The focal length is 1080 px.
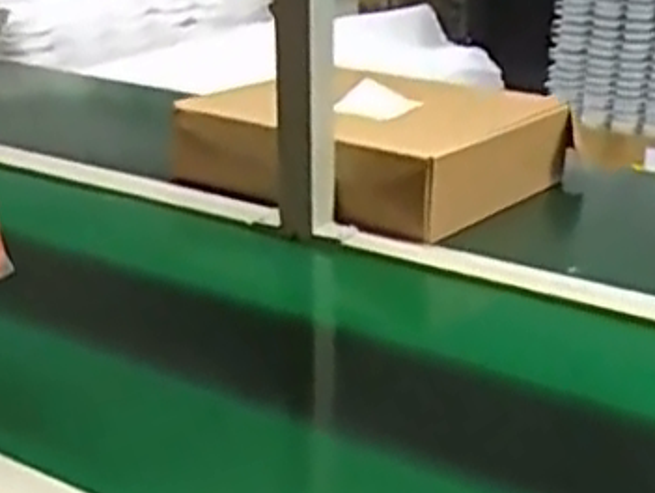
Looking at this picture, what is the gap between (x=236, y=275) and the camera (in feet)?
3.333

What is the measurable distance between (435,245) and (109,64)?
45.02 inches

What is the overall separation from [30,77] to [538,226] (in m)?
0.965

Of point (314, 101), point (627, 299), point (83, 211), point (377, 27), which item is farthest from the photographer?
point (377, 27)

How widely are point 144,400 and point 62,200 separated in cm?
30.9

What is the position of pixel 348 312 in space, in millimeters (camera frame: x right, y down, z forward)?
(19, 60, 981)

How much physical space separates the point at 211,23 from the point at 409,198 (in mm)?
1228

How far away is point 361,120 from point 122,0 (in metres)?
1.096

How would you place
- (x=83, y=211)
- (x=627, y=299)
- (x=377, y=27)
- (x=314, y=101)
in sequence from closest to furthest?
1. (x=627, y=299)
2. (x=314, y=101)
3. (x=83, y=211)
4. (x=377, y=27)

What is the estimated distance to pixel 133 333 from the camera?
0.884 m

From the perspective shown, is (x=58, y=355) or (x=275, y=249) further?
(x=275, y=249)

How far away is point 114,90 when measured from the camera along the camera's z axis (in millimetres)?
1720

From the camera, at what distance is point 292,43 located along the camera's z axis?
3.068 ft

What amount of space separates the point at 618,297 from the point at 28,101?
3.856 ft

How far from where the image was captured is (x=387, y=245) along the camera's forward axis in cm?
95.7

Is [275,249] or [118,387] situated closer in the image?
[118,387]

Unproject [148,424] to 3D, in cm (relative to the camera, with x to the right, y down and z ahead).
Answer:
(-15.0, 14.9, 90.2)

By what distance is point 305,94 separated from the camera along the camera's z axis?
93.9 centimetres

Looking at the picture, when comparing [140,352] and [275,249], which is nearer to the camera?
[140,352]

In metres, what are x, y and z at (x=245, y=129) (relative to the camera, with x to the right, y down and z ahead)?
(-0.080, -0.113, 1.062)

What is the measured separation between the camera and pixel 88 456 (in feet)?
2.955

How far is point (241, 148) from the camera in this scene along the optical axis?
1080 millimetres

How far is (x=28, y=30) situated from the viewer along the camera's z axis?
5.886ft
